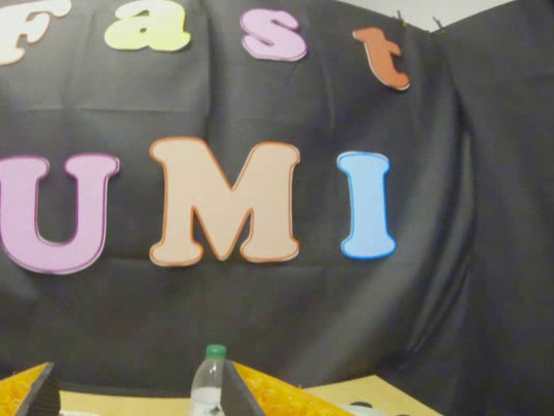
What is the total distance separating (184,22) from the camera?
0.770 m

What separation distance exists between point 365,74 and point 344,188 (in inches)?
16.53

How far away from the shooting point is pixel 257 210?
2.489 feet

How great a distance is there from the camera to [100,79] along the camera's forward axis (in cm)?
67.7

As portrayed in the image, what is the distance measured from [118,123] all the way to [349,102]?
23.94 inches

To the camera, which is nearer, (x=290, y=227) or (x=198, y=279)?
(x=198, y=279)

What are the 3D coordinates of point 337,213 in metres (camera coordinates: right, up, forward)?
(0.151, -0.013, 0.823)

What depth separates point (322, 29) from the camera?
907mm

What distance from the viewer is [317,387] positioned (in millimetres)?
714

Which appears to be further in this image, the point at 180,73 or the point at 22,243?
the point at 180,73

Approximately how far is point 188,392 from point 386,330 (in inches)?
21.52

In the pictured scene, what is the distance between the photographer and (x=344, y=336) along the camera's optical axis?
31.32 inches

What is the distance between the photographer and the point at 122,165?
671mm

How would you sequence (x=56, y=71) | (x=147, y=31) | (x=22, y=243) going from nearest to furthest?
1. (x=22, y=243)
2. (x=56, y=71)
3. (x=147, y=31)

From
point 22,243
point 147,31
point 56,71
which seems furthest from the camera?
point 147,31

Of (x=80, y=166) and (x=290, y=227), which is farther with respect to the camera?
(x=290, y=227)

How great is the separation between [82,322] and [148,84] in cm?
65.5

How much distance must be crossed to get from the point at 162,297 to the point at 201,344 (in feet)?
0.512

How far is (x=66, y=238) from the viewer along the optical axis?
2.007 feet

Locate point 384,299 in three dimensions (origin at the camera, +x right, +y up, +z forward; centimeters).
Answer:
(30.5, -25.7, 84.1)

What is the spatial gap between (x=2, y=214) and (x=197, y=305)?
1.667 ft

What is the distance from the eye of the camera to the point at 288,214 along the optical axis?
782mm

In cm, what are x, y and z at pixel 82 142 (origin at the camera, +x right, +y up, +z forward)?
(-41.8, 17.9, 64.8)
